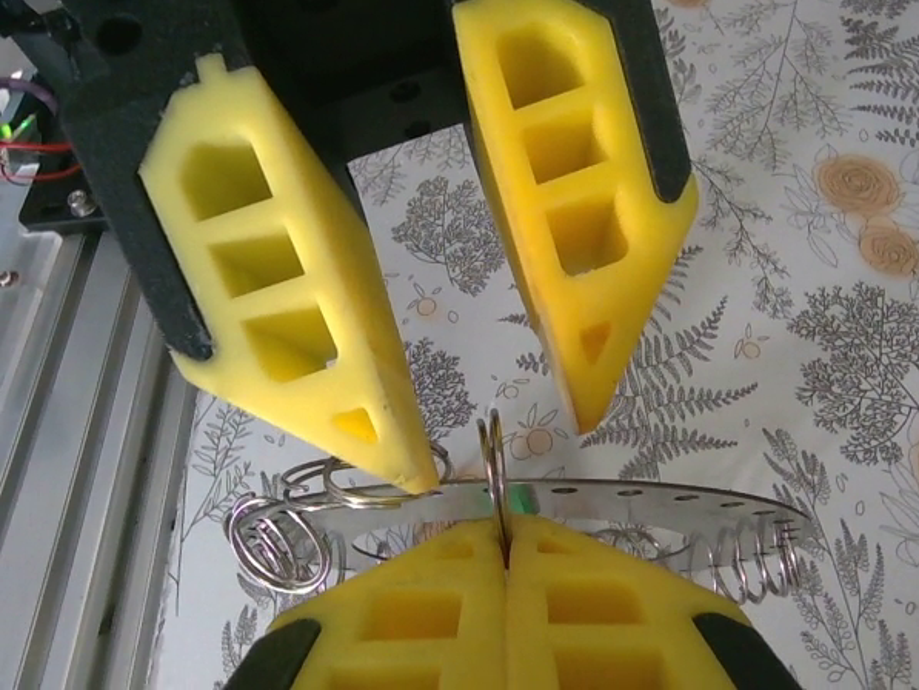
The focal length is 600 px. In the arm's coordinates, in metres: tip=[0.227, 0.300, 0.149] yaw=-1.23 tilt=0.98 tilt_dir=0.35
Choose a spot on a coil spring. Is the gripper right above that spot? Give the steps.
Coil spring: pixel (755, 559)
Spot straight below the gripper: (511, 623)
Offset right in the image: about 0.088 m
Offset up in the image: about 0.018 m
Image right, in the arm's axes = (cos(yaw), sin(yaw)) = (cos(-1.23), sin(-1.23)) = (0.334, -0.942)
Image up, in the arm's axes = (-sin(yaw), cos(yaw)) = (0.942, 0.334)
Move = offset right * image right + offset up * image up = 0.088 * (0.334, -0.942) + 0.018 * (0.942, 0.334) = (0.046, -0.077) m
Target = tip + move = (0.227, 0.300) + (0.046, -0.077) = (0.273, 0.223) m
Length of the move = sqrt(0.046^2 + (-0.077)^2) = 0.090 m
Lined up (within 0.02 m)? 0.090 >= 0.02, so no
